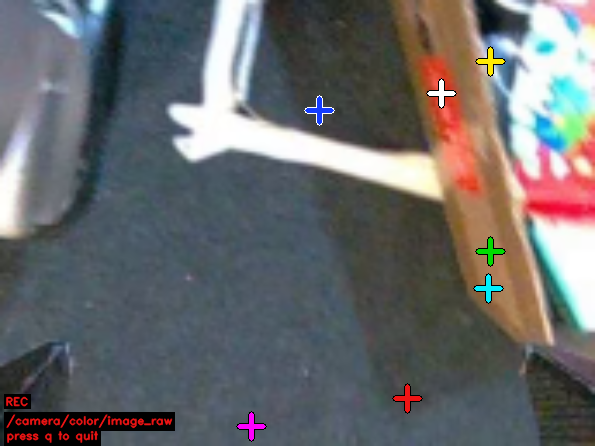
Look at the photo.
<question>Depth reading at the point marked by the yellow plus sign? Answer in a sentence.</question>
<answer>Its depth is about 41.5 cm.</answer>
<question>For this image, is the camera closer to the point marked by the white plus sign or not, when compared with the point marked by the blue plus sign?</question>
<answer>Yes.</answer>
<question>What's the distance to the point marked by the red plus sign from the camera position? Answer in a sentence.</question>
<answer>That's 59.6 cm.</answer>
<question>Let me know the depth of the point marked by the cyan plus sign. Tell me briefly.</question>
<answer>Estimated at 51.0 cm.</answer>
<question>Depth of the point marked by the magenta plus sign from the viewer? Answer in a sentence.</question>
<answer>Its depth is about 58.3 cm.</answer>
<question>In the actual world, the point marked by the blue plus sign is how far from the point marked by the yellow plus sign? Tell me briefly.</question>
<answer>Best guess: 14.5 cm.</answer>
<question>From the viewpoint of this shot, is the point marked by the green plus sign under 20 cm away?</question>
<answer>No.</answer>
